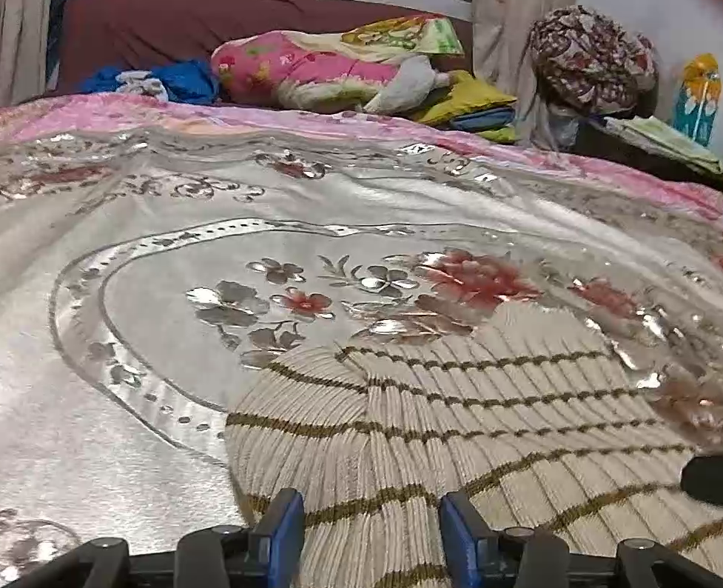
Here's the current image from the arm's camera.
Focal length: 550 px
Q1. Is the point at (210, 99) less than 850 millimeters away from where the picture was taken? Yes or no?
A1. No.

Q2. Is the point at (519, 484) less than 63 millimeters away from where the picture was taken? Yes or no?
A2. No.

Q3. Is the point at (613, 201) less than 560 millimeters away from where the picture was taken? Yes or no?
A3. No.

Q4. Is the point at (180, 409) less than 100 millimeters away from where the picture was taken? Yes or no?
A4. No.

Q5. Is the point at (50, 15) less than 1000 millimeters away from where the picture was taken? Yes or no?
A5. No.

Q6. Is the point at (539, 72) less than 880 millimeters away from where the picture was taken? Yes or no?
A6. No.

